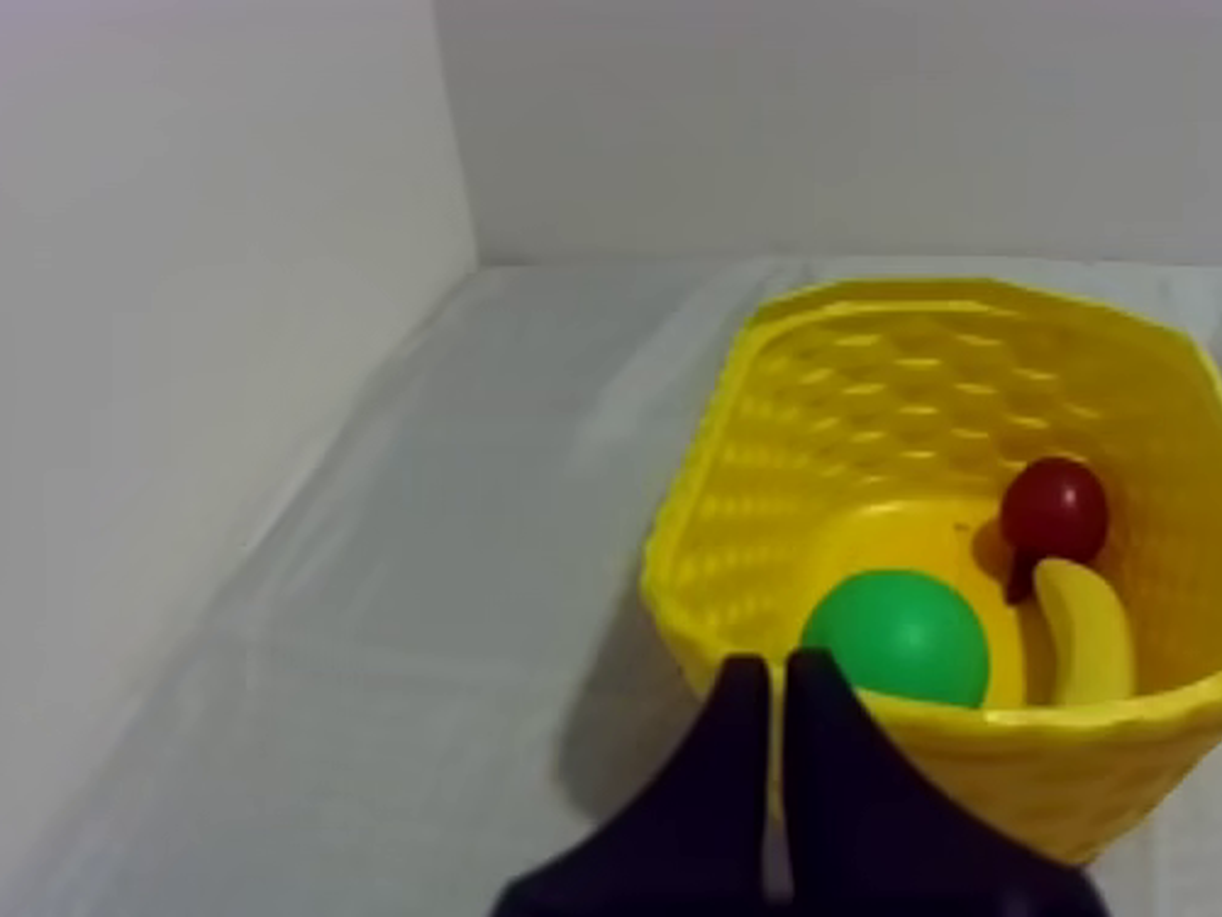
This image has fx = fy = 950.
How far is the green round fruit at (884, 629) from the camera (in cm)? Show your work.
Physical span ≈ 6.4 cm
Opposite edges: (810, 616), (987, 649)
Span in the image = √((987 - 810)² + (649 - 616)²) = 180 px
Distance from the camera = focal length · physical span / span in the image = 950 · 6.4 / 180 = 33.8 cm
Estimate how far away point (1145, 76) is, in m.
0.557
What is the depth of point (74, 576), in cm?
35.3
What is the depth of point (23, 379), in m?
0.319
